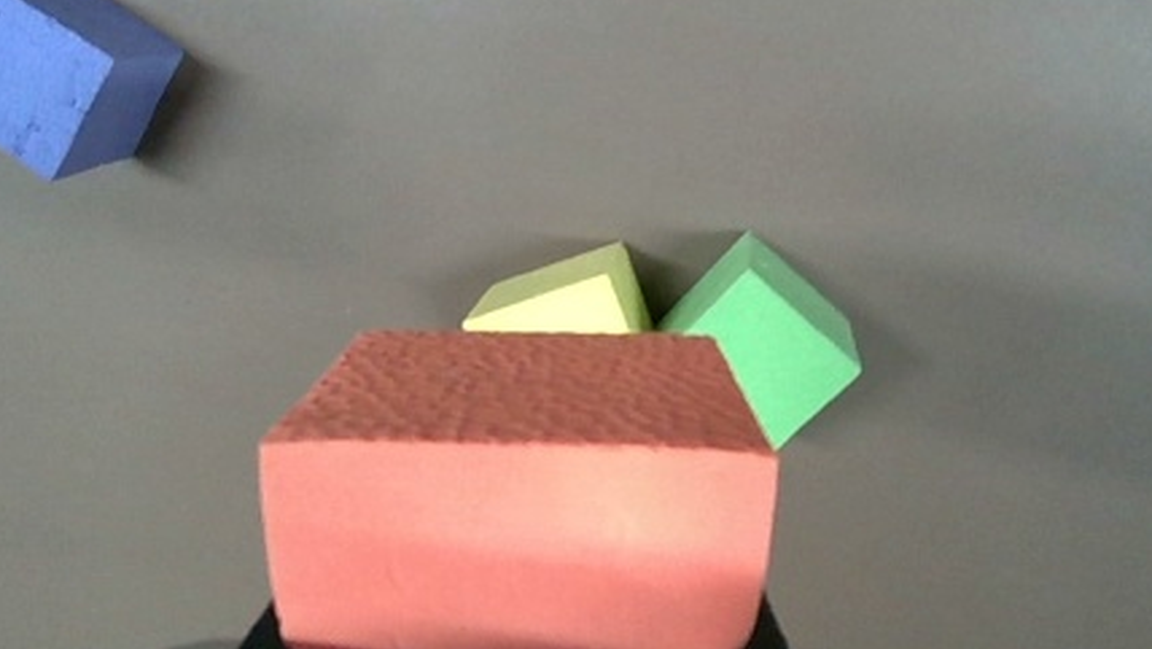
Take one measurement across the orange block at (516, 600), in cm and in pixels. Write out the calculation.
Actual size ~ 5.6 cm
Edges: (275, 600), (757, 600)
Size in pixels = 757 - 275 = 482 px
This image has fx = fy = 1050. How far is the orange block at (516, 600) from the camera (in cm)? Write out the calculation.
Distance from the camera = focal length * actual size / size in pixels = 1050 * 5.6 / 482 = 12.2 cm
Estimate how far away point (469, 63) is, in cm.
45.7
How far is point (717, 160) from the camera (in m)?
0.45
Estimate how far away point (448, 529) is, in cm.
11.9
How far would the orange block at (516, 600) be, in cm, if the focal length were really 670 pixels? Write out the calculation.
Distance from the camera = focal length * actual size / size in pixels = 670 * 5.6 / 482 = 7.8 cm
